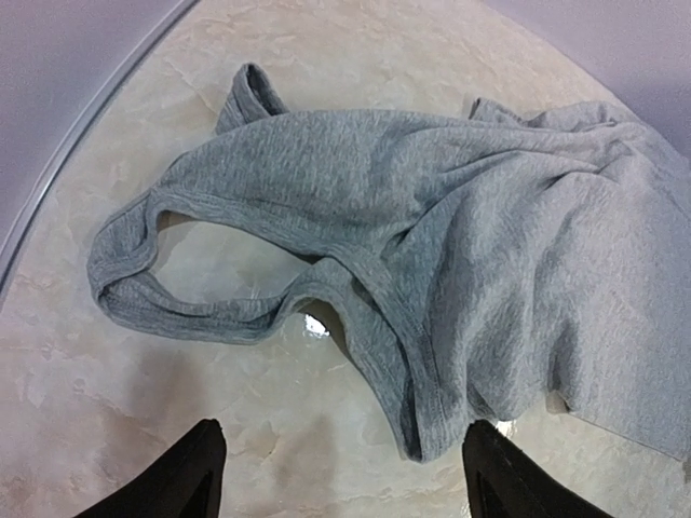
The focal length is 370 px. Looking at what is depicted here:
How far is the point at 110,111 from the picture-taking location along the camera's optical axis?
201 millimetres

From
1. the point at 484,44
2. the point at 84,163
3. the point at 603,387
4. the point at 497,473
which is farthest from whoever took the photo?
the point at 484,44

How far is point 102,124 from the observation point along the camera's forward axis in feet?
0.65

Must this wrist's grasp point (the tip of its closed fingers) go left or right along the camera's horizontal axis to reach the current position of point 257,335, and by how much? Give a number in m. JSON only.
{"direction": "left", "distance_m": 0.044}

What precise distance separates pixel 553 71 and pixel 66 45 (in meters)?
0.46

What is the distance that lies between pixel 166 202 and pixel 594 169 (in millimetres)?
361

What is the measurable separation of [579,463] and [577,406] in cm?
5.6

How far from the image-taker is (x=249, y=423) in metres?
0.17

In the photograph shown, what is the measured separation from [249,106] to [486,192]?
15.0 cm

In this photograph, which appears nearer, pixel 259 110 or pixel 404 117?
pixel 259 110

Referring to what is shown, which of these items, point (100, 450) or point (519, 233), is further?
point (519, 233)

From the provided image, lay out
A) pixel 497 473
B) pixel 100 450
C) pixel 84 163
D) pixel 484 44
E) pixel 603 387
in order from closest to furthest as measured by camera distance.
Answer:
pixel 497 473
pixel 100 450
pixel 84 163
pixel 603 387
pixel 484 44

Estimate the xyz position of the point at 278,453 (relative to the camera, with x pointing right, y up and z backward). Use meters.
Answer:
(-0.035, -0.107, -0.174)

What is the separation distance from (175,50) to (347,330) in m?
0.23

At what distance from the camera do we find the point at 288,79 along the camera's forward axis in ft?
0.78

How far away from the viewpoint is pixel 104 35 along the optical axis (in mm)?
203

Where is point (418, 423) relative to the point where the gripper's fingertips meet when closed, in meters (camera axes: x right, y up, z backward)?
(0.041, -0.040, -0.089)

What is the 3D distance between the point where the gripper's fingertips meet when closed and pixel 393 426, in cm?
11.3

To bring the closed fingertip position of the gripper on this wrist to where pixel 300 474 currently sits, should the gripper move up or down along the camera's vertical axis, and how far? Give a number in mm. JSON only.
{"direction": "down", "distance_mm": 67}

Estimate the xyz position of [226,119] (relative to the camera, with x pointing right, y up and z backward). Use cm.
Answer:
(-7.1, 8.2, -20.6)

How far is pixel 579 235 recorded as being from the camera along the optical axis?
0.860ft

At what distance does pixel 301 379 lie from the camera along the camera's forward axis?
189mm

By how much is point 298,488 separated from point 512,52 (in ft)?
1.38

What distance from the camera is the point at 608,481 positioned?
0.705 ft

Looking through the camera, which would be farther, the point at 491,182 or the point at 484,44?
the point at 484,44

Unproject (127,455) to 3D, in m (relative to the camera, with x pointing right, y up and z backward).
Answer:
(-0.115, -0.109, -0.153)

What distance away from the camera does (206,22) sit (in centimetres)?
23.8
